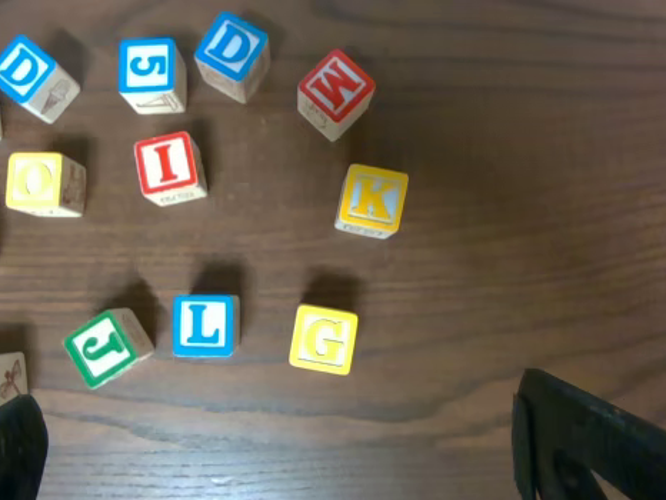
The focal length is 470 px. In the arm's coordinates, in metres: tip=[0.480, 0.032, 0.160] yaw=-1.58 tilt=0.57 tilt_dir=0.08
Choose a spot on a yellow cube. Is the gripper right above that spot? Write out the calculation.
Yellow cube: at (325, 326)
Going straight down, the gripper lands at: (284, 358)
Offset right in the picture: about 0.021 m
Offset up in the picture: about 0.018 m
Picture right, in the arm's axes = (cos(yaw), sin(yaw)) = (cos(-1.58), sin(-1.58)) = (-0.009, -1.000)
Picture up, in the arm's axes = (-sin(yaw), cos(yaw)) = (1.000, -0.009)
Move = offset right * picture right + offset up * picture up = 0.021 * (-0.009, -1.000) + 0.018 * (1.000, -0.009) = (0.018, -0.021) m
Target = tip + move = (0.480, 0.032) + (0.018, -0.021) = (0.498, 0.011) m
Distance to move = sqrt(0.018^2 + (-0.021)^2) = 0.028 m
Lined up (within 0.02 m)? 0.028 >= 0.02, so no
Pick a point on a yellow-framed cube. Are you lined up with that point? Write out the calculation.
Yellow-framed cube: at (46, 177)
Going straight down, the gripper lands at: (284, 358)
Offset right in the picture: about -0.125 m
Offset up in the picture: about 0.095 m
Picture right, in the arm's axes = (cos(yaw), sin(yaw)) = (cos(-1.58), sin(-1.58)) = (-0.009, -1.000)
Picture up, in the arm's axes = (-sin(yaw), cos(yaw)) = (1.000, -0.009)
Move = offset right * picture right + offset up * picture up = -0.125 * (-0.009, -1.000) + 0.095 * (1.000, -0.009) = (0.096, 0.124) m
Target = tip + move = (0.480, 0.032) + (0.096, 0.124) = (0.576, 0.156) m
Distance to move = sqrt(0.096^2 + 0.124^2) = 0.157 m
Lined up (within 0.02 m)? 0.157 >= 0.02, so no
